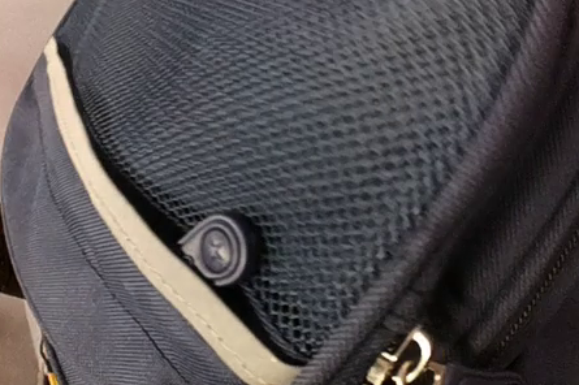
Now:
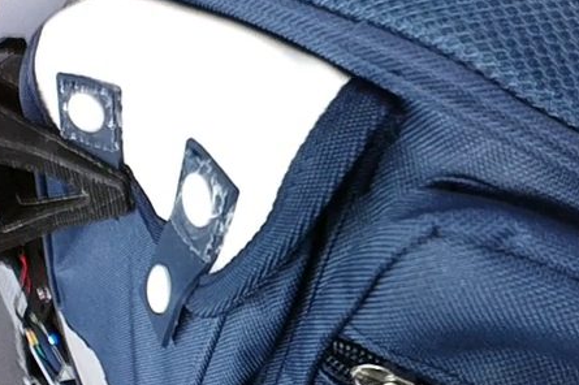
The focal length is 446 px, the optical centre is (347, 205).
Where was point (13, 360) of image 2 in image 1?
out of view
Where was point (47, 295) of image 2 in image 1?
hidden
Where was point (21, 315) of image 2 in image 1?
[45, 356]
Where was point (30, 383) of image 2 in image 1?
out of view
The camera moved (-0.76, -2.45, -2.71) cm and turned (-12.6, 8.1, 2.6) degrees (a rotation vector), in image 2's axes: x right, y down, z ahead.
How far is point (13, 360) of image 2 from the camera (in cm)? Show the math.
Match in image 1: out of view, so can't triangulate
Depth ≈ 37.4 cm
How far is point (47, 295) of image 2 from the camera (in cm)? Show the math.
Match in image 1: hidden, so can't triangulate
Depth ≈ 34.5 cm
